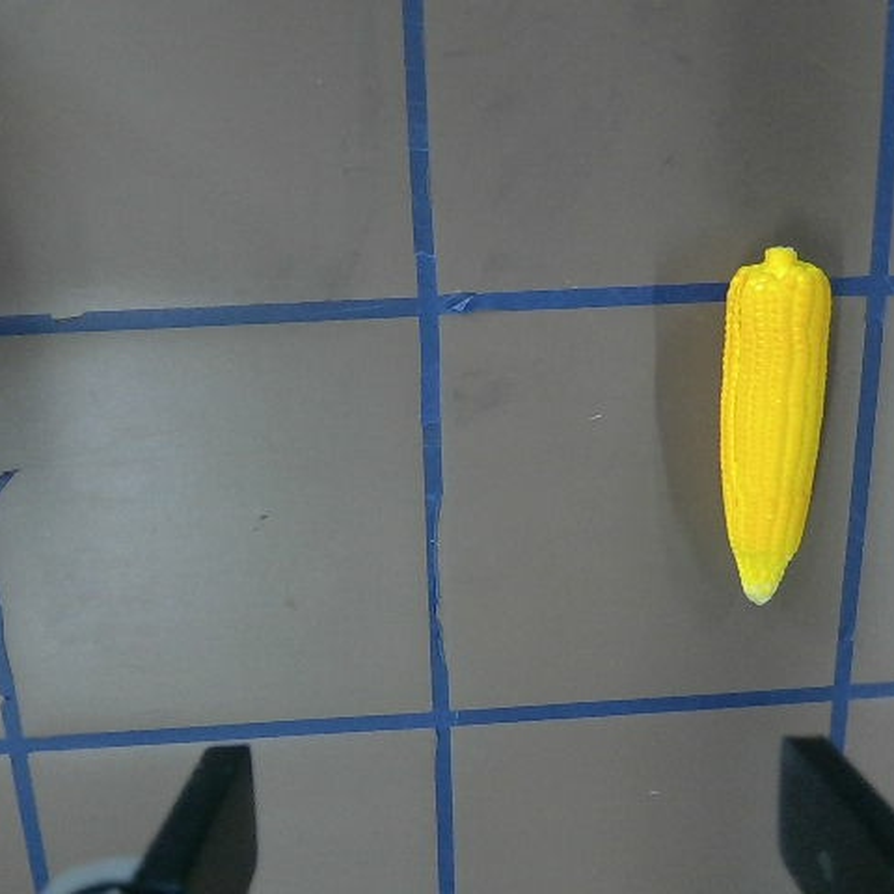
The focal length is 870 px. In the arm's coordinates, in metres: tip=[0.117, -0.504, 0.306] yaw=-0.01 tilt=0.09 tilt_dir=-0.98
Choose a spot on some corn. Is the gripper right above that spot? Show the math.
Corn: pixel (781, 297)
Spot straight below the gripper: (442, 453)
Gap right in the picture: about 0.160 m
Gap up in the picture: about 0.080 m
Picture right, in the arm's axes = (cos(yaw), sin(yaw)) = (cos(-0.01), sin(-0.01)) = (1.000, -0.010)
Picture up, in the arm's axes = (-sin(yaw), cos(yaw)) = (0.010, 1.000)
Move = gap right * picture right + gap up * picture up = 0.160 * (1.000, -0.010) + 0.080 * (0.010, 1.000) = (0.161, 0.078) m
New position = tip + move = (0.117, -0.504) + (0.161, 0.078) = (0.278, -0.426) m
Length of the move = sqrt(0.161^2 + 0.078^2) = 0.179 m
Lined up (within 0.02 m)? 0.179 >= 0.02, so no
